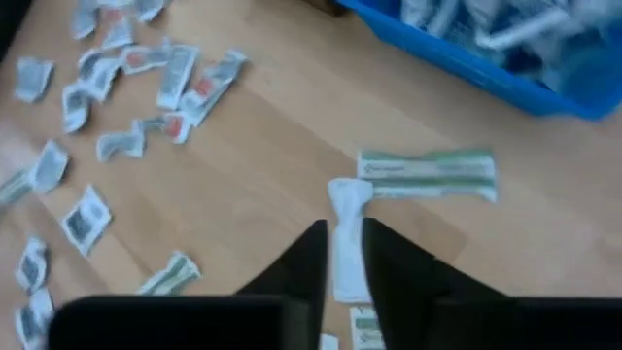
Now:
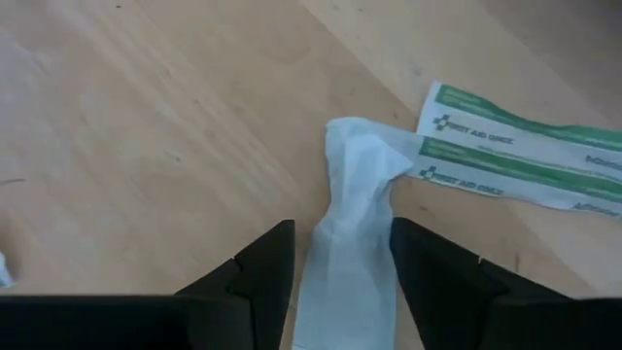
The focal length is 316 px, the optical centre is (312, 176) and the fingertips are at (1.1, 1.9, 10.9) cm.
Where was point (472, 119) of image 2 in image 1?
[381, 162]
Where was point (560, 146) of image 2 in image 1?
[427, 164]
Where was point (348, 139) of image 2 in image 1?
[338, 189]
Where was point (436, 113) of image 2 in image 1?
[364, 164]
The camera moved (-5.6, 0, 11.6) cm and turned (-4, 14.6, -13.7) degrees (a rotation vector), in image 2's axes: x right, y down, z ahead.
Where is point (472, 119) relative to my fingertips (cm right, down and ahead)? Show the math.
Same point in image 1: (381, 162)
Lens distortion: small
Corrected for the turn = (381, 162) rotated by (4, -14.6, 13.7) degrees = (304, 147)
Parallax in x = 304 - 472 = -168 px
Pixels from centre = 304 - 312 = -8 px
Depth = (focal length × move right - pixels from centre × move ahead) / parallax = (316 × (-5.6) - (-8) × 11.6) / (-168) = (-1769.6 - (-92.8)) / (-168) = -1676.8 / (-168) = 10.0 cm
Right of the camera = (x - centre x) × depth / focal length = (472 - 312) × 10.0 / 316 = 5.1 cm
Down from the camera = (y - centre y) × depth / focal length = (119 - 176) × 10.0 / 316 = -1.8 cm
From the fingertips = (right, down, depth) - fingertips = (5.1, -1.8, 10.0) - (1.1, 1.9, 10.9) = (4.0, -3.7, -0.9) cm
Between the fingers? no
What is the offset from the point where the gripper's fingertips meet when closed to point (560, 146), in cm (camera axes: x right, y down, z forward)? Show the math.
Same point in image 1: (427, 164)
Lens distortion: small
Corrected for the turn = (427, 164) rotated by (4, -14.6, 13.7) degrees = (345, 160)
Parallax in x = 345 - 560 = -215 px
Pixels from centre = 345 - 312 = 33 px
Depth = (focal length × move right - pixels from centre × move ahead) / parallax = (316 × (-5.6) - 33 × 11.6) / (-215) = (-1769.6 - 382.8) / (-215) = -2152.4 / (-215) = 10.0 cm
Right of the camera ≈ 8.0 cm
Down from the camera ≈ -1.0 cm
From the fingertips = (right, down, depth) - fingertips = (8.0, -1.0, 10.0) - (1.1, 1.9, 10.9) = (6.9, -2.9, -0.9) cm
Between the fingers? no
